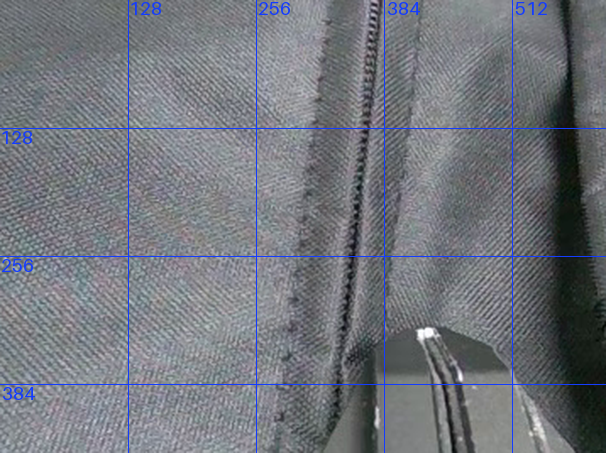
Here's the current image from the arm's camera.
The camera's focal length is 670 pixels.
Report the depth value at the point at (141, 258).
10.1 cm

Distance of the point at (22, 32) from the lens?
13.0 cm

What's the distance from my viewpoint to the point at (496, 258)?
10.7 cm

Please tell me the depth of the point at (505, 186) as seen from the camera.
11.4 cm

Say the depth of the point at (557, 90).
12.6 cm

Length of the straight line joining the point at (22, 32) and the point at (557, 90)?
10.0 cm

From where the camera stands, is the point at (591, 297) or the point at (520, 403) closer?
the point at (520, 403)

